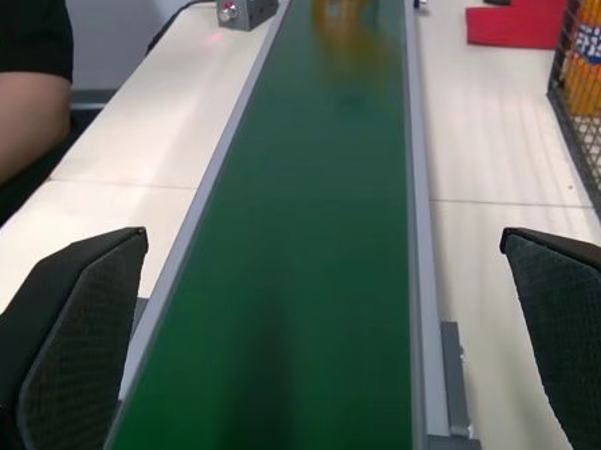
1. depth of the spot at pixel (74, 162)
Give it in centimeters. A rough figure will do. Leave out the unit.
41
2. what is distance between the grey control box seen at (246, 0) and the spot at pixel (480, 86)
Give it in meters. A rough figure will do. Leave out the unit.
0.25
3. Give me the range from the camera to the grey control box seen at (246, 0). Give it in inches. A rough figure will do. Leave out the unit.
20
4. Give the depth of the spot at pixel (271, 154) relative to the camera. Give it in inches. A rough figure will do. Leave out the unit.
9
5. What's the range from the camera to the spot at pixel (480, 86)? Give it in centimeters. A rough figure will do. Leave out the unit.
42
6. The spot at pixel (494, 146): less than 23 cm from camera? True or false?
false
